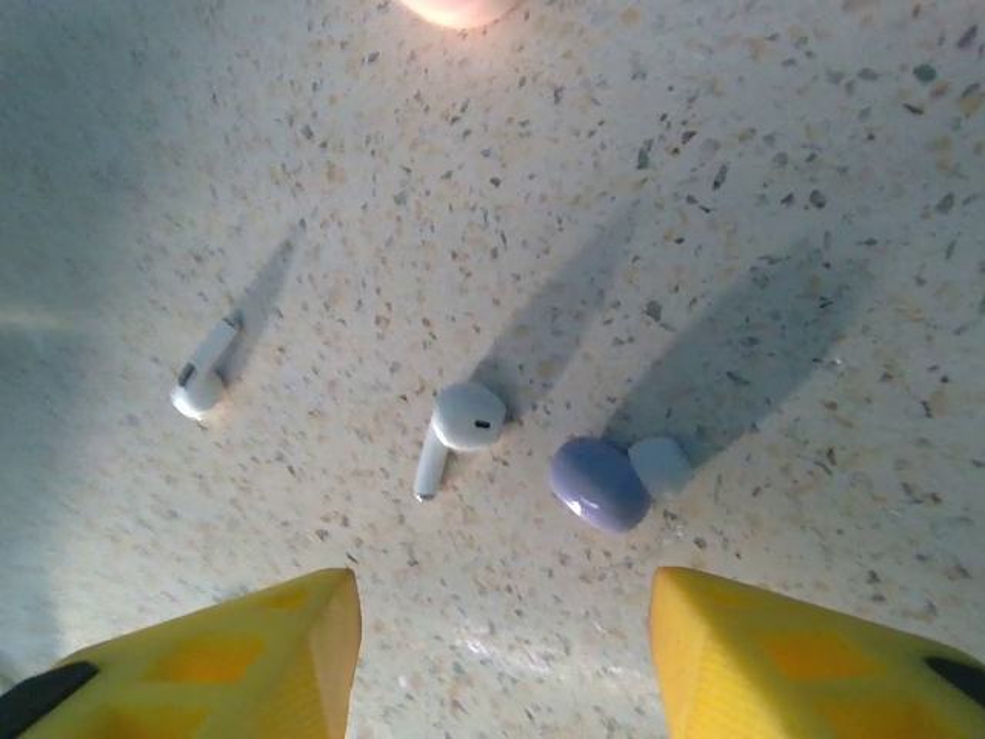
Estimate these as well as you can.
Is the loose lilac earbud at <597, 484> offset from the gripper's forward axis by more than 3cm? no
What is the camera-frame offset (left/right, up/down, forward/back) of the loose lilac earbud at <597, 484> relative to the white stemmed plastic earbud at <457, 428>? right: 3cm, down: 1cm, back: 2cm
